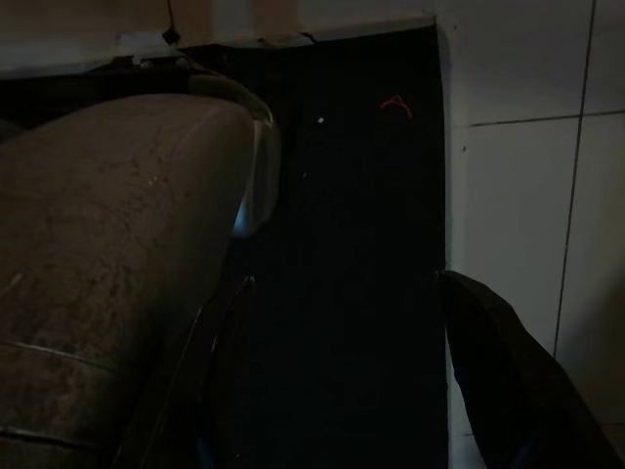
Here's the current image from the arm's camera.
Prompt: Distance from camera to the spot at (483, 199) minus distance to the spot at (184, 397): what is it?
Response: 52.0 cm

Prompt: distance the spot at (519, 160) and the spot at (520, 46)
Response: 15.3 cm

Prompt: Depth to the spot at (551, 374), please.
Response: 7.0 cm

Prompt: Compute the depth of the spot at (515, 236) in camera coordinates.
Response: 60.9 cm

